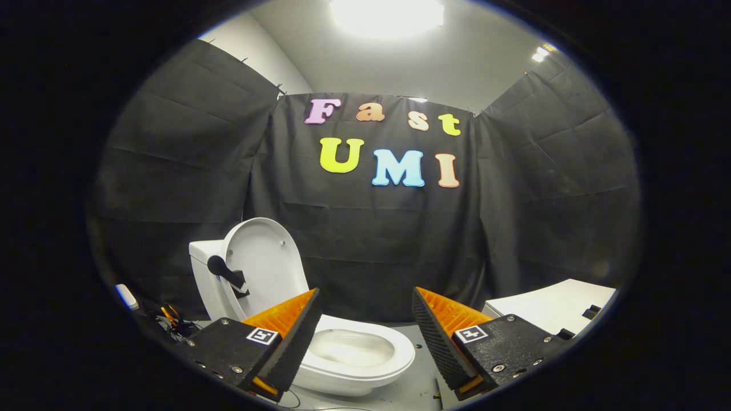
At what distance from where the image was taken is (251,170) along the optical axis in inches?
45.84

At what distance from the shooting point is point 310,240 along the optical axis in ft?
3.727

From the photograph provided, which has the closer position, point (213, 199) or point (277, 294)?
point (277, 294)

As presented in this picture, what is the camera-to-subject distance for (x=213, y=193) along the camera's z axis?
85.7 centimetres

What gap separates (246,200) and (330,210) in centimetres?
63.7

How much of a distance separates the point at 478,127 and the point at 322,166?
128.9 centimetres

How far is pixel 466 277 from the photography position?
3.302ft

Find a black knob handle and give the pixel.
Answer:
(225,273)

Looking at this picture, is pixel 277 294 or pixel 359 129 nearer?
pixel 277 294

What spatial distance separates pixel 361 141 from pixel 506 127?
1.066 meters

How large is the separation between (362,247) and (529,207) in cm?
99.0

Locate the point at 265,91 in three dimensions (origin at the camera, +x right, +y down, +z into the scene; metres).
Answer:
(-0.973, -1.283, 1.145)

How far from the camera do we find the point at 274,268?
0.529m

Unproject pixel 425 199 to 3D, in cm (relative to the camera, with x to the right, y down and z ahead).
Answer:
(34.7, -10.0, 116.4)

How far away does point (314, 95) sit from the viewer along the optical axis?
4.463 feet

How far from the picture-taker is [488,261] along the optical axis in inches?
33.71

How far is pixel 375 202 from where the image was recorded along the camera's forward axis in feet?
3.850

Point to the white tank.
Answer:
(200, 269)

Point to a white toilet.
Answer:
(360, 357)

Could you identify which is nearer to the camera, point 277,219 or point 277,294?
point 277,294
